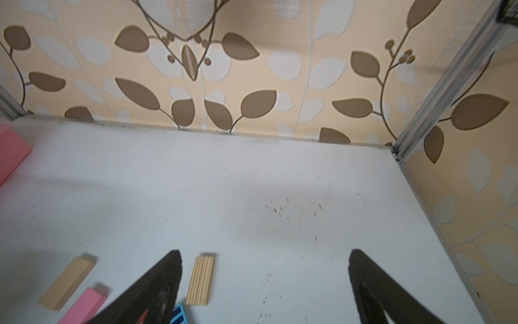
fingertip-to-ribbed block distance ... 25 centimeters.
